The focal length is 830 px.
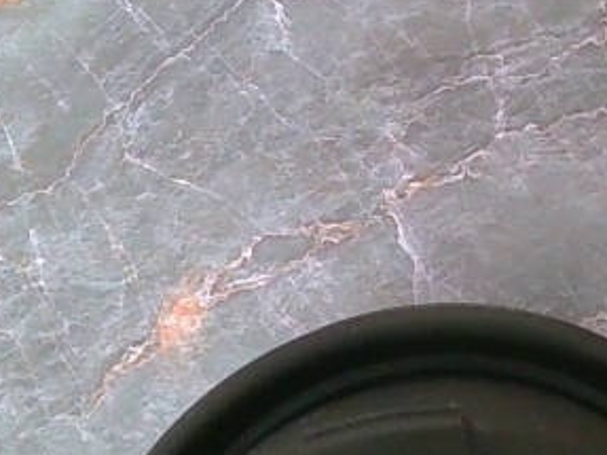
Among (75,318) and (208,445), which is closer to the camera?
(208,445)

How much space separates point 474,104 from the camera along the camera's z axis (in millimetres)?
205

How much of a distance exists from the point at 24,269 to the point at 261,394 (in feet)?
0.494

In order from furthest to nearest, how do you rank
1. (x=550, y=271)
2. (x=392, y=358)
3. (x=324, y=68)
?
(x=324, y=68) → (x=550, y=271) → (x=392, y=358)

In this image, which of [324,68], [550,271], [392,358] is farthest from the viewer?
[324,68]

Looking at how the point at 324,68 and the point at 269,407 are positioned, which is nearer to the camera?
the point at 269,407

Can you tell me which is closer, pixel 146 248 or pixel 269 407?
pixel 269 407

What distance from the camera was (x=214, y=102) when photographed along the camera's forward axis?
224 millimetres

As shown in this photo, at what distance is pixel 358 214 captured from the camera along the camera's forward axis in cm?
21.0

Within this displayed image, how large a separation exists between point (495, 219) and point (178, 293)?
8.4cm

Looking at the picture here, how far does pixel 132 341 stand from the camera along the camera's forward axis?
22.3cm

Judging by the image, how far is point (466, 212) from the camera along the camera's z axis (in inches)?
7.99

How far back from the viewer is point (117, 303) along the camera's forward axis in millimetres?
225

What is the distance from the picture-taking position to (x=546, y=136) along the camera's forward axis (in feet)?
0.654

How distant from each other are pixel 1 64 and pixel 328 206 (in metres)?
0.097

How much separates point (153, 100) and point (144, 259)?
0.135 feet

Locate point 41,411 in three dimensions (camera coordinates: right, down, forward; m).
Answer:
(-0.068, 0.049, 0.228)

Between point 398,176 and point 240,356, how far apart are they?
0.200ft

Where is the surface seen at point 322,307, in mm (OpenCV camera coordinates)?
(5, 20, 211)

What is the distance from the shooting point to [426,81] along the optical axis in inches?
8.23

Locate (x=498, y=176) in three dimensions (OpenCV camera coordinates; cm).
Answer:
(4.8, -1.3, 20.2)

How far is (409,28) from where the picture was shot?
21.2 cm

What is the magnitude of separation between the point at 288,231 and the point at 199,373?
43 millimetres
